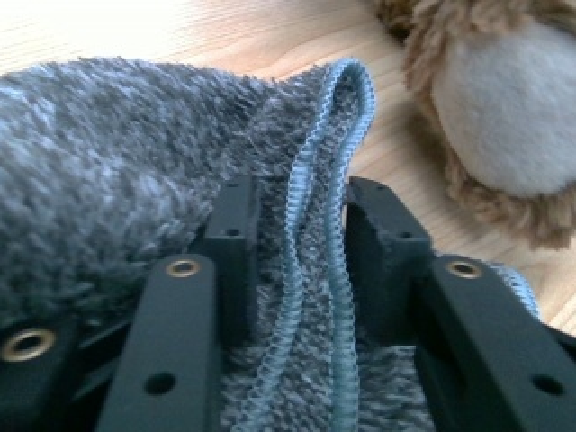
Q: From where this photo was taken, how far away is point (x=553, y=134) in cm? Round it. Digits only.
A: 11
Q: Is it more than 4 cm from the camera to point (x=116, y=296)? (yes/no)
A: Yes.
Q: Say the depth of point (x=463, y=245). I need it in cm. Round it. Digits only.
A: 14
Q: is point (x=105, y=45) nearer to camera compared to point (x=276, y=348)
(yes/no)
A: No.
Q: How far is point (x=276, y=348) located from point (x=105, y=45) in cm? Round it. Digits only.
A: 13
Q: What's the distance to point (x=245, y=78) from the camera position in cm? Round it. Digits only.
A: 13
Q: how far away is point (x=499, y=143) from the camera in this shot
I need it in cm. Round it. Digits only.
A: 12
